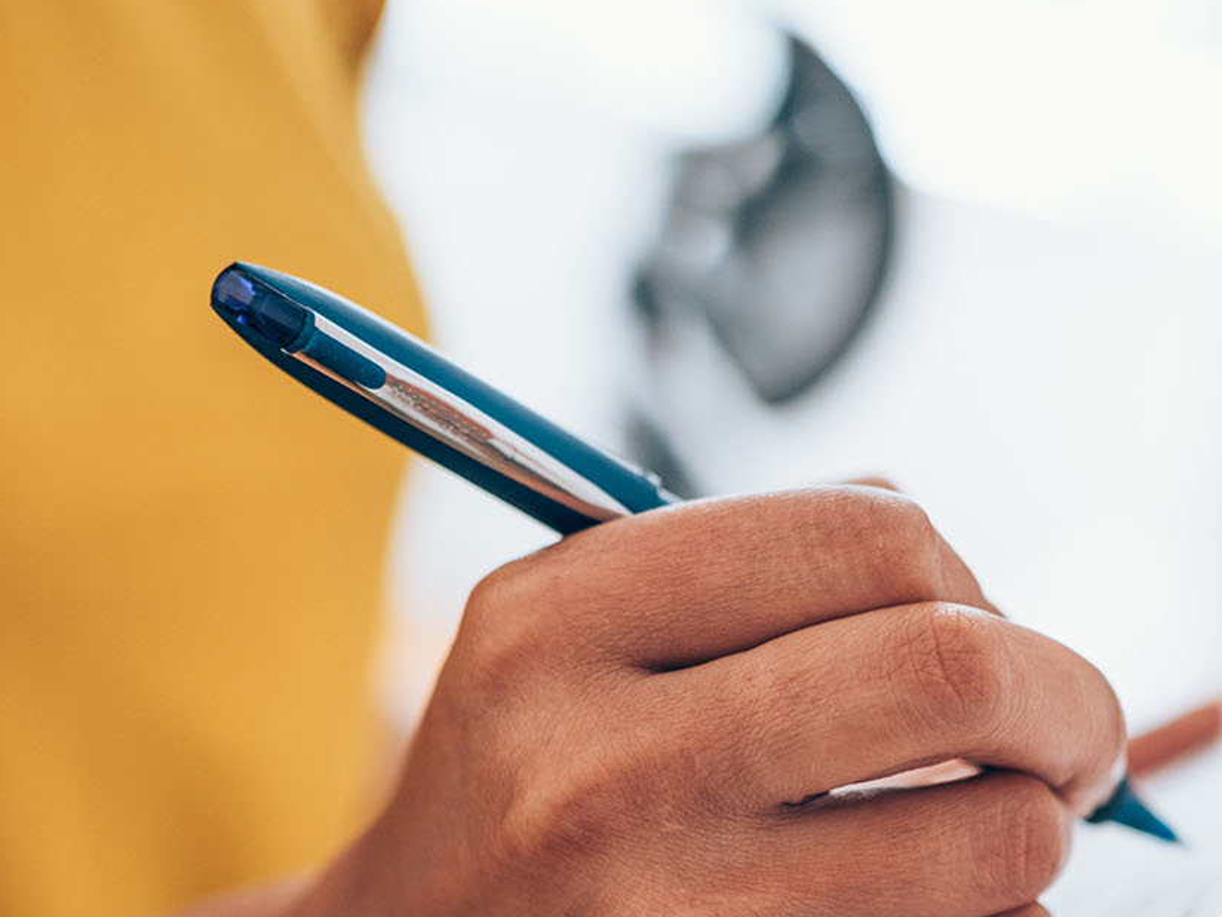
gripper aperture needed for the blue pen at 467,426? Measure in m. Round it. Approx. 0.01 meters
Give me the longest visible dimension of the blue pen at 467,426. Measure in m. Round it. Approx. 0.14 meters
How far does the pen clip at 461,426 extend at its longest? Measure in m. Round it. Approx. 0.05 meters
